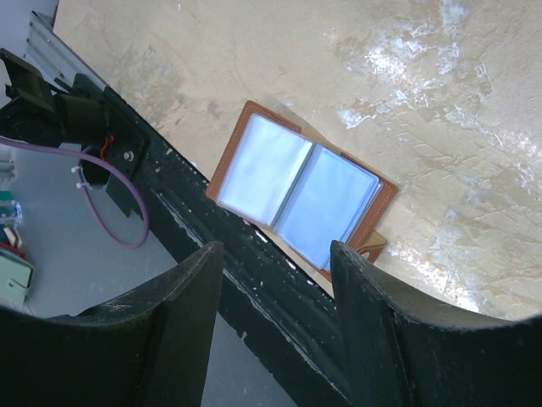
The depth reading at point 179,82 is 392 mm.
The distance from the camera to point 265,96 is 328 mm.
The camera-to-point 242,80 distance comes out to 342 mm.
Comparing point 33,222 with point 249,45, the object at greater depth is point 33,222.
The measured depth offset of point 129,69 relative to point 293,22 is 140 mm.
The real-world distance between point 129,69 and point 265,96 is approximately 234 mm.
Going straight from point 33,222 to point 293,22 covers 621 mm.
